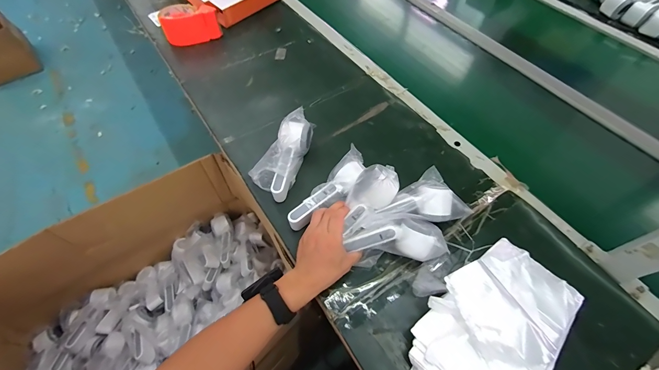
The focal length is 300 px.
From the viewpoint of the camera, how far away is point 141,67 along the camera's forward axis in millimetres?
1910

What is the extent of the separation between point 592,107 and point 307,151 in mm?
710

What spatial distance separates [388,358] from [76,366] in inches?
32.63

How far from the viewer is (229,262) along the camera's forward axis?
2.889ft

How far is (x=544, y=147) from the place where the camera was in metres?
1.737

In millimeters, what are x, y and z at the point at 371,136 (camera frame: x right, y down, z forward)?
(89, -105, 650)

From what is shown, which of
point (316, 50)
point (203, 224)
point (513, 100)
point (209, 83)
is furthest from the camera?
point (513, 100)

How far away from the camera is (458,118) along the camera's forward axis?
2.158 m

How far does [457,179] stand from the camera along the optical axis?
59.0 centimetres

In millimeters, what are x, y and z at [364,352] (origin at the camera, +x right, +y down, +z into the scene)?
(51, 242, 436)

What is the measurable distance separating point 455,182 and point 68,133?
195.2cm

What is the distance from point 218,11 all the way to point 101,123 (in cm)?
125.9

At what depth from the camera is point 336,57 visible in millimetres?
798

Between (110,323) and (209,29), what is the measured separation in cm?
82.8

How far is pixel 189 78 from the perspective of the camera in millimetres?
745

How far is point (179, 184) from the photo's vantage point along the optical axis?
0.749 m

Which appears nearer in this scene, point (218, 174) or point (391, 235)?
point (391, 235)

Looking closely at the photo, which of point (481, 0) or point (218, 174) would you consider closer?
point (218, 174)

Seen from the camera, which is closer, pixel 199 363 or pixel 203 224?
pixel 199 363

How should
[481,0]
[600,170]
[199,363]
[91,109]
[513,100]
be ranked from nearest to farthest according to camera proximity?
[199,363] < [481,0] < [600,170] < [91,109] < [513,100]

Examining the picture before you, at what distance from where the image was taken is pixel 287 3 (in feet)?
3.049

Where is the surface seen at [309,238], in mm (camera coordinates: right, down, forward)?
(-30, 82, 465)

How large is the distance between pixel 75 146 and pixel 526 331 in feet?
6.700
